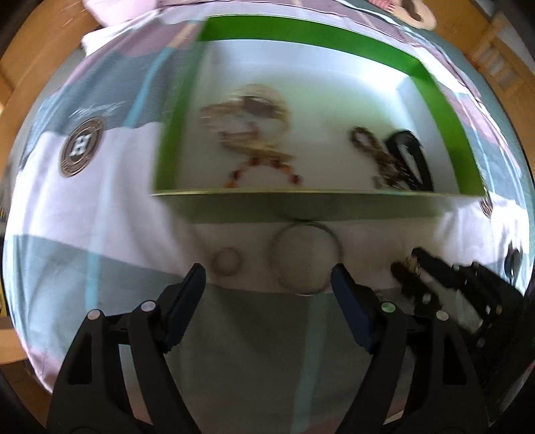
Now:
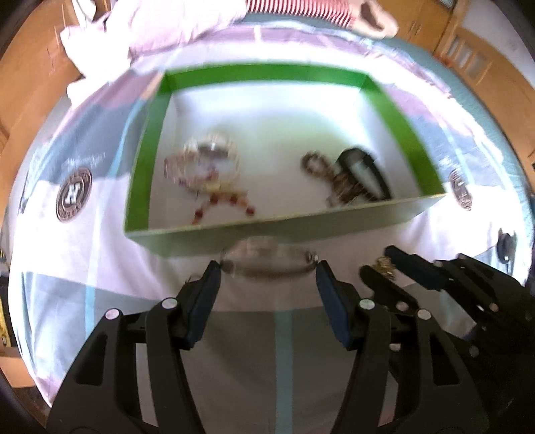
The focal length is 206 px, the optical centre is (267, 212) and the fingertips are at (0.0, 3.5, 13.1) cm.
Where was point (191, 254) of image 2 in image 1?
[221, 221]
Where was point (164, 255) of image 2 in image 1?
[191, 219]
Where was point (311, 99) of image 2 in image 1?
[359, 74]
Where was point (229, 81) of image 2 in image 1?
[273, 38]
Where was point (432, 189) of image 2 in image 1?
[471, 189]
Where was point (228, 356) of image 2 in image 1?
[256, 343]
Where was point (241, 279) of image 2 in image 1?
[277, 256]
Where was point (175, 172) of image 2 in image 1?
[212, 124]
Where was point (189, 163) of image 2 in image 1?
[229, 115]
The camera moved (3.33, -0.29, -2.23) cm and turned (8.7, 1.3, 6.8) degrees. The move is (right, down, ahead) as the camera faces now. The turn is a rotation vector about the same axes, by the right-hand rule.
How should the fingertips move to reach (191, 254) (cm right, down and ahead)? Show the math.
Same point in image 1: (221, 221)
Lens distortion: too large to triangulate
Depth by eye ≈ 16.7 cm
Right of the camera ≈ -6.6 cm
Down from the camera ≈ 3.6 cm
Offset = (right, down, depth) − fingertips = (-6.6, 3.6, 16.7) − (0.0, 3.5, 13.1) = (-6.6, 0.1, 3.6) cm
Between the fingers? no
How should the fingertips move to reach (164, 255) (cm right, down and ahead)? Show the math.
Same point in image 1: (191, 219)
Lens distortion: too large to triangulate
Depth by eye ≈ 16.1 cm
Right of the camera ≈ -9.0 cm
Down from the camera ≈ 3.7 cm
Offset = (right, down, depth) − fingertips = (-9.0, 3.7, 16.1) − (0.0, 3.5, 13.1) = (-9.0, 0.2, 3.0) cm
Between the fingers? no
